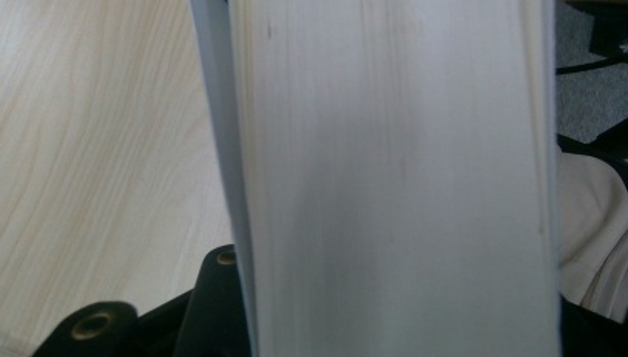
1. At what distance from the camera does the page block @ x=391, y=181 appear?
5.8 centimeters
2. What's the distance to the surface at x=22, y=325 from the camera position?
25.3 centimeters
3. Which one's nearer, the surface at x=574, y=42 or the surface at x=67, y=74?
the surface at x=67, y=74
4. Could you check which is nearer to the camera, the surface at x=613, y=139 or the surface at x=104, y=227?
the surface at x=104, y=227
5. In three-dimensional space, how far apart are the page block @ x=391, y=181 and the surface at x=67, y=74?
33.8 centimeters
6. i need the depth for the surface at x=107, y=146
28.1 centimeters
